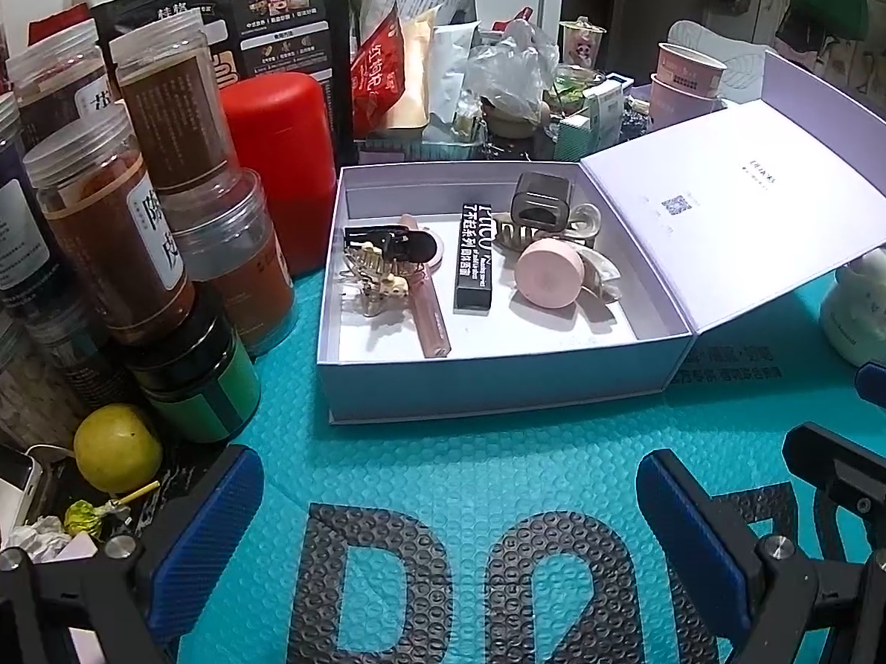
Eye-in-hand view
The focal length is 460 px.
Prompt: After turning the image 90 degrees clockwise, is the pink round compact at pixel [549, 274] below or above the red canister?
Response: below

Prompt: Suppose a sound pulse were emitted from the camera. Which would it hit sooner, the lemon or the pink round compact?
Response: the lemon

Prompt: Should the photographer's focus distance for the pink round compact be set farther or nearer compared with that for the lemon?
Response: farther

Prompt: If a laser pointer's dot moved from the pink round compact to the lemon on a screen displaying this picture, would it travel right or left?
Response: left

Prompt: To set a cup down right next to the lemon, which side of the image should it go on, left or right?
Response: left

